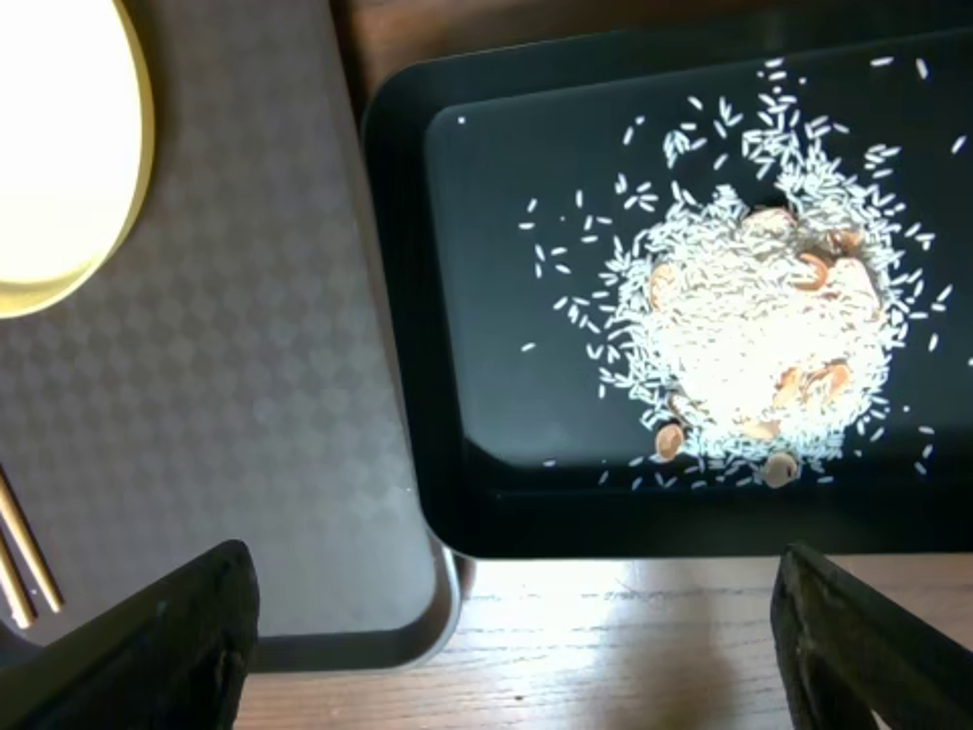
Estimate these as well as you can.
<question>Is the gripper going to be short of the pale yellow plate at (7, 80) even after moving 0.4 metres in the direction it points? Answer yes or no.</question>
<answer>No.</answer>
<question>what's the side-to-side gap from the fingers to the pale yellow plate</question>
<answer>Left by 0.217 metres.</answer>
<question>in gripper frame, up/down to the pale yellow plate?</question>
<answer>Up by 0.065 metres.</answer>
